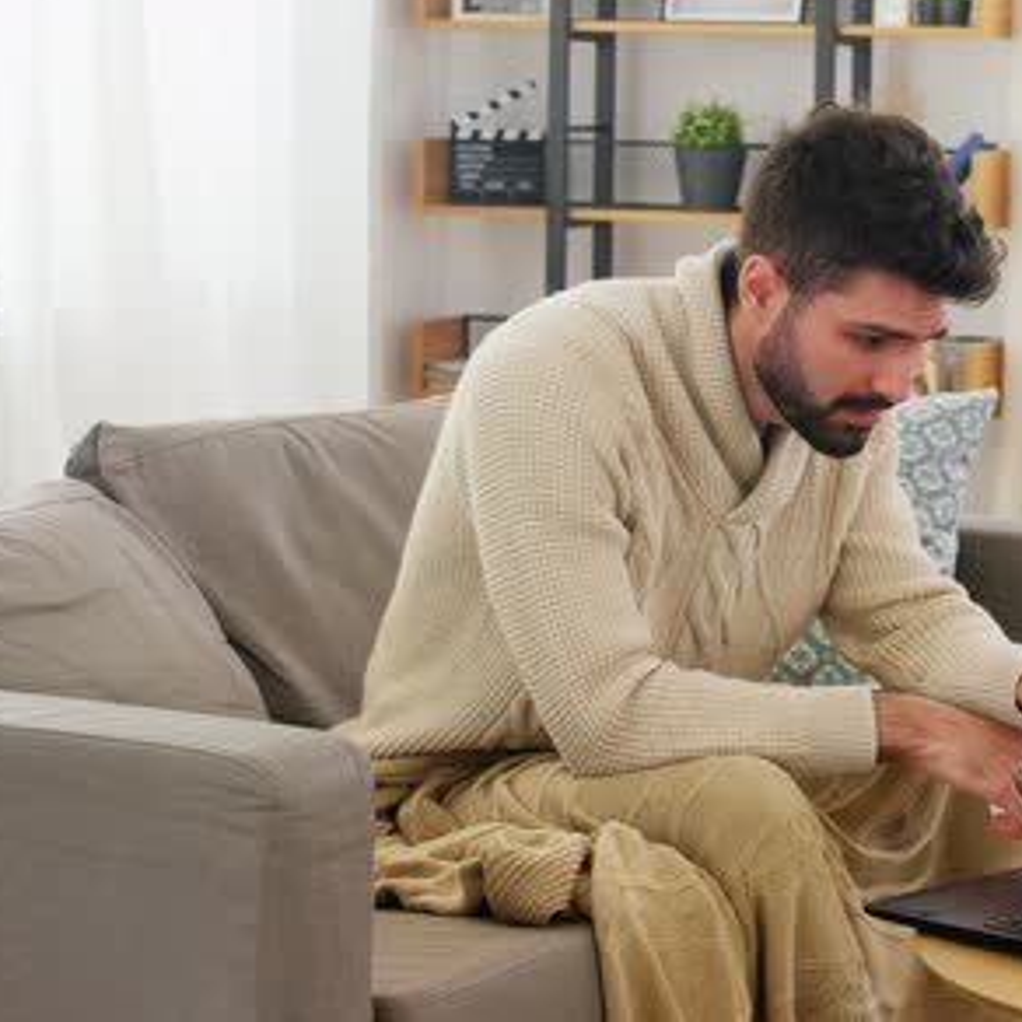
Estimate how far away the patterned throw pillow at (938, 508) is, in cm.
351.8
